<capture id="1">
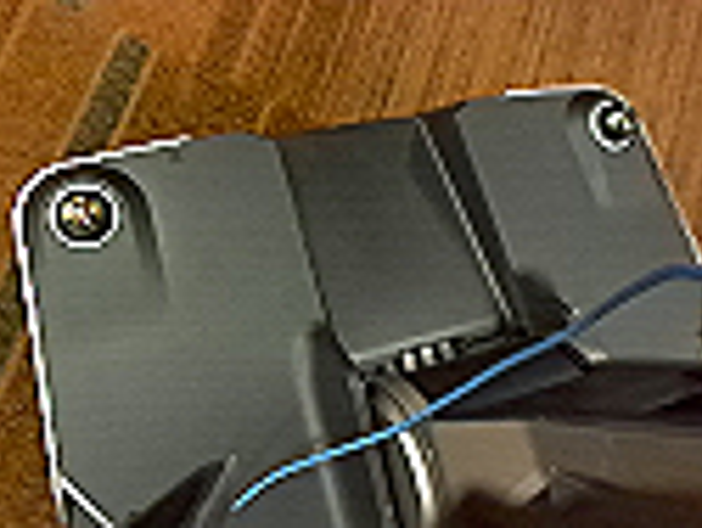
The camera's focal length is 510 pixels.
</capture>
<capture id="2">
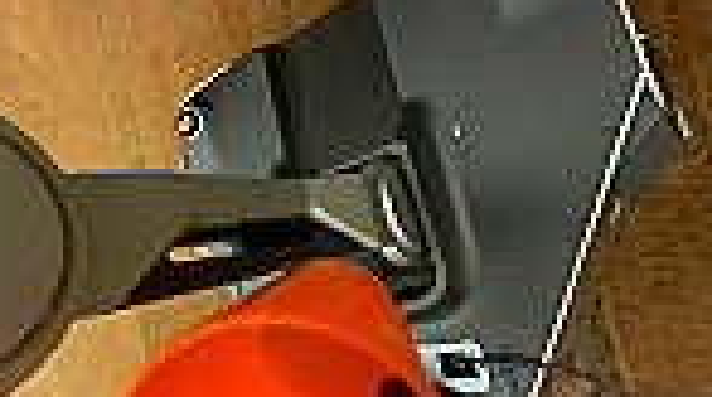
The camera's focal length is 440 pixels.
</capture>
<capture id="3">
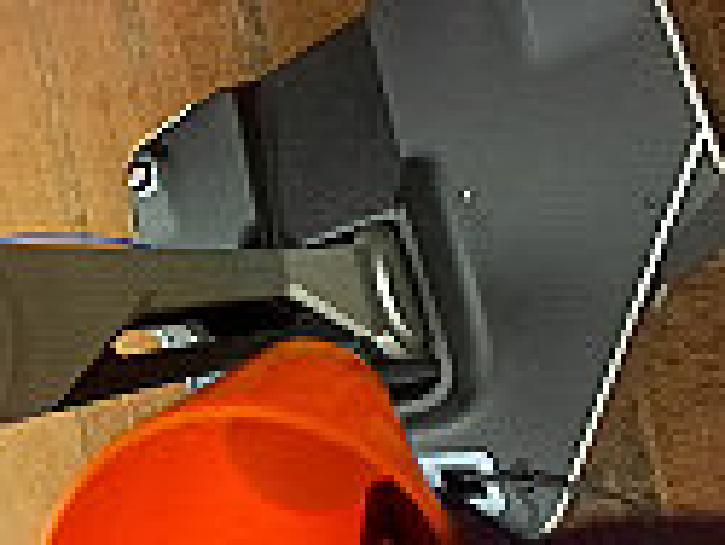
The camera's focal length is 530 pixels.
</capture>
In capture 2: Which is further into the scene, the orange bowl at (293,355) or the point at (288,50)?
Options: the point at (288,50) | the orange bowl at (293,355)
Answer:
the point at (288,50)
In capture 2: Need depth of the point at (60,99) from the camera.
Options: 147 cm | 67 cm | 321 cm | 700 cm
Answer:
147 cm
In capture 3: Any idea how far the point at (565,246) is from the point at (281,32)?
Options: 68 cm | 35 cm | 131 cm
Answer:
68 cm
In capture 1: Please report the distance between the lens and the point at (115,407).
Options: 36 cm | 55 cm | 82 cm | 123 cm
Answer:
36 cm
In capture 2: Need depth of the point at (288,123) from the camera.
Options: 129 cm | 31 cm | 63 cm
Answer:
63 cm
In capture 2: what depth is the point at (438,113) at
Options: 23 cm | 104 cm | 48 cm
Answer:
48 cm
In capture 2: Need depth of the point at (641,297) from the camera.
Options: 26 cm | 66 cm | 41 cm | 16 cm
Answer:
66 cm
